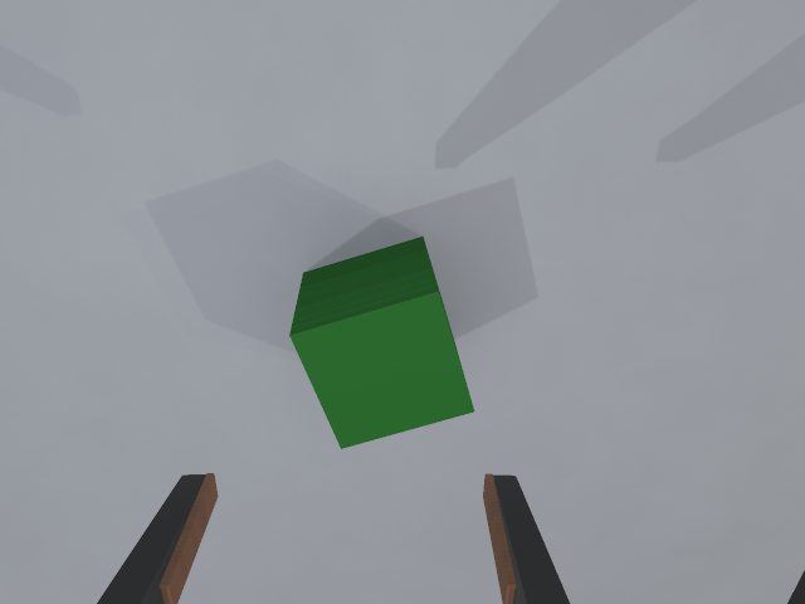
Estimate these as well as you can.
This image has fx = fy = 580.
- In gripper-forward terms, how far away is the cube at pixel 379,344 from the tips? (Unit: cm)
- 6.1 centimetres
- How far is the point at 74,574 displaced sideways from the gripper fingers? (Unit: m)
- left by 0.157 metres
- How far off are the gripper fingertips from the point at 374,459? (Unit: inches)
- 5.7 inches
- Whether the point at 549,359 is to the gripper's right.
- yes
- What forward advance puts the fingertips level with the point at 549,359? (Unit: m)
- 0.116 metres
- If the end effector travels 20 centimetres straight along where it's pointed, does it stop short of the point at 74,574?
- no
